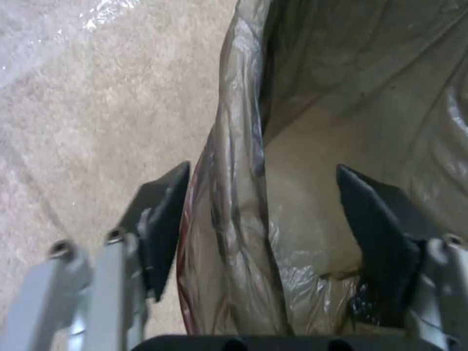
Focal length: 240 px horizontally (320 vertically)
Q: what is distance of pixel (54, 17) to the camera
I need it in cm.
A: 30.9
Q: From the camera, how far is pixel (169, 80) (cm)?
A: 33.7
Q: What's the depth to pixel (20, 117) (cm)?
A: 26.9
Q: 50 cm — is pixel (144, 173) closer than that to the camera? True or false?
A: True.
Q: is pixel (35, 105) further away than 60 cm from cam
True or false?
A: False.
